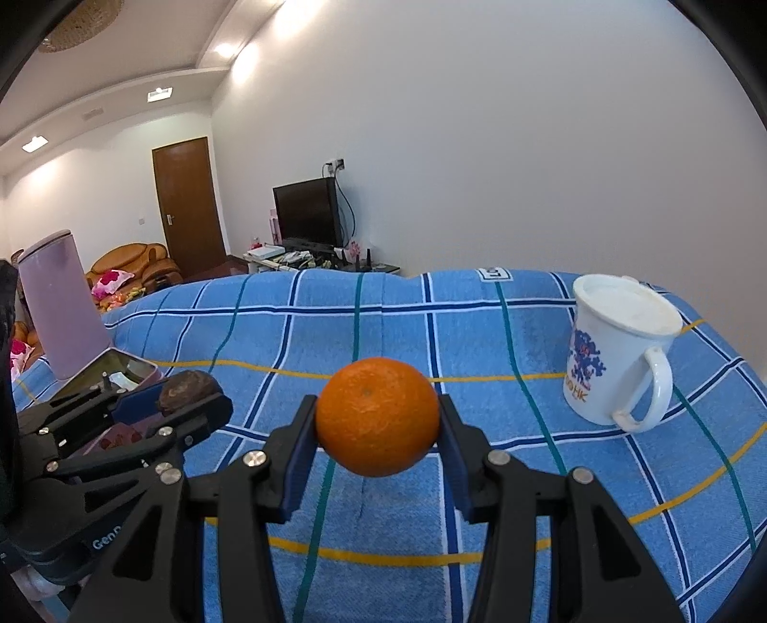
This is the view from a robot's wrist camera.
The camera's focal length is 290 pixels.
Prompt: If you rotated the image a full 360 degrees, which side of the orange at (377, 409) would the white mug be on, left or right?
Response: right

Prompt: Which side should I shove the white mug from, right or left, so it slides out of the frame across the closer side edge?
Response: left

